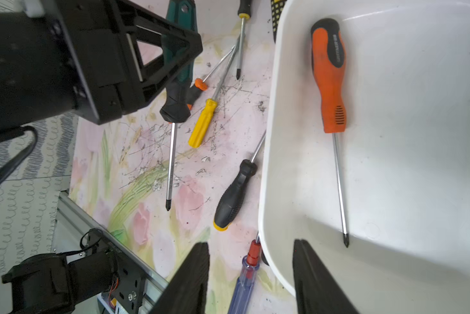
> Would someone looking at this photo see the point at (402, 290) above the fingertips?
no
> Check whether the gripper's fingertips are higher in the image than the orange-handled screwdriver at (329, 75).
no
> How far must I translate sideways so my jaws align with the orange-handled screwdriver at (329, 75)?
7.2 cm to the right
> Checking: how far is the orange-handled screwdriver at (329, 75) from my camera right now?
19.5 cm
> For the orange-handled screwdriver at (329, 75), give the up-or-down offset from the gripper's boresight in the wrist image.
4.2 cm up
